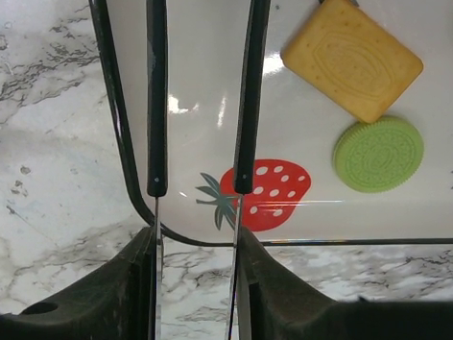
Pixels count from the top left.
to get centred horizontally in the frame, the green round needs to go left.
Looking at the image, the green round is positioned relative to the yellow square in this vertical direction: down.
